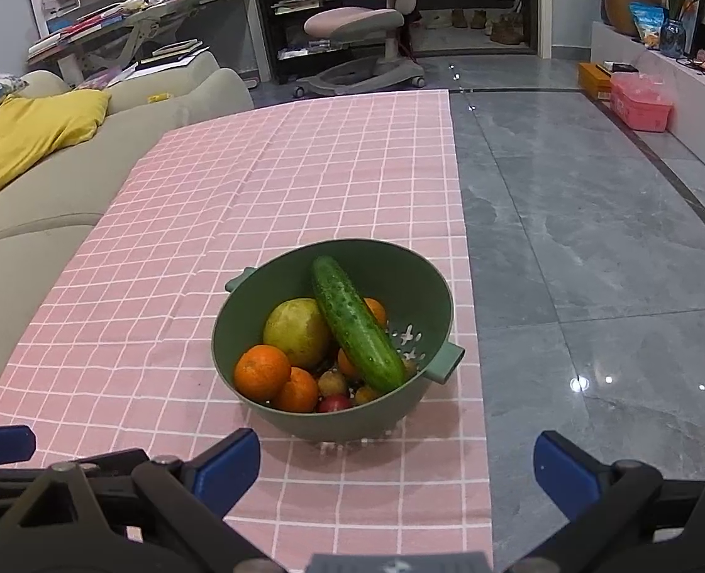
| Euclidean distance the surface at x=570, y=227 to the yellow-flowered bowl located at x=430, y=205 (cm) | not found |
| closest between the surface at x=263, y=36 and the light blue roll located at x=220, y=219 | can't see any light blue roll |
